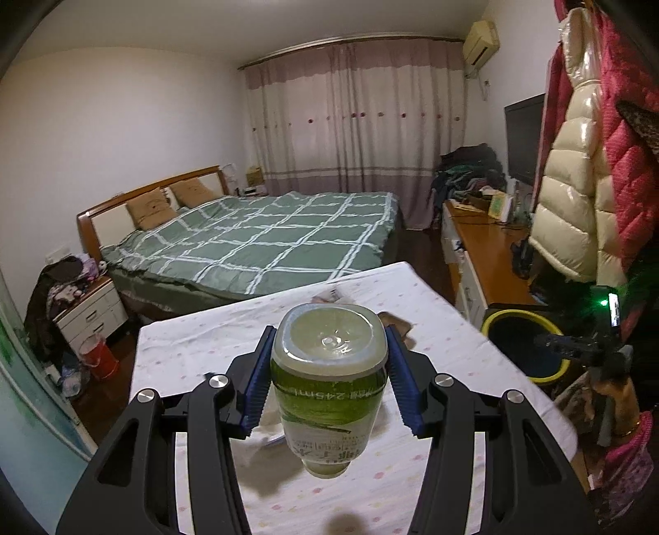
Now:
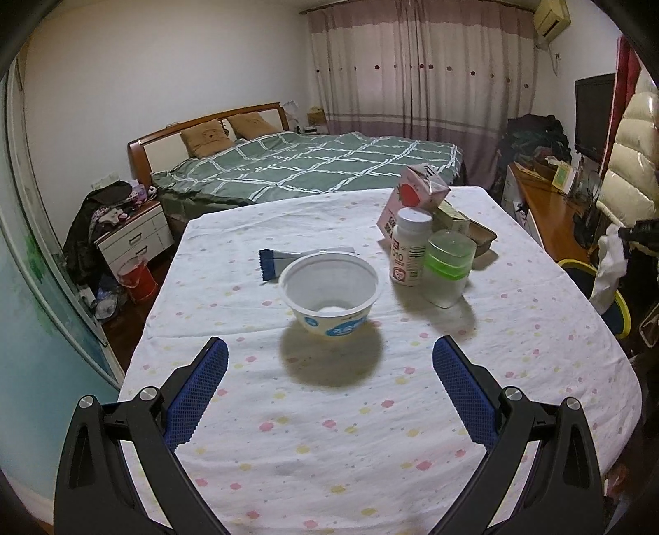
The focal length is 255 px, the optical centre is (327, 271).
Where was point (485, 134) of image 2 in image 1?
[420, 174]
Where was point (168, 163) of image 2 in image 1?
[115, 236]
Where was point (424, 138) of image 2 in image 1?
[360, 188]
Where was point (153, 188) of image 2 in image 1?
[104, 263]
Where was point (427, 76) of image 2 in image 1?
[359, 125]
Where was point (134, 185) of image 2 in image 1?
[85, 259]
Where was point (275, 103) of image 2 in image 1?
[214, 167]
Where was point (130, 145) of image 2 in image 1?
[78, 217]
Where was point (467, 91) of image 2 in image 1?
[399, 134]
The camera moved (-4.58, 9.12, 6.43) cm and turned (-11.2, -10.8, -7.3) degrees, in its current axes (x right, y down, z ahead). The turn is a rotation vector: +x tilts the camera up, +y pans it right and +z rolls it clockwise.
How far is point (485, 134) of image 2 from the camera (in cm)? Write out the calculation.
Match in image 1: (420, 174)
Lens distortion: too large to triangulate
Depth ≈ 217.3 cm
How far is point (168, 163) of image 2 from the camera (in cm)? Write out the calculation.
Match in image 1: (115, 236)
Lens distortion: too large to triangulate
Depth ≈ 175.8 cm
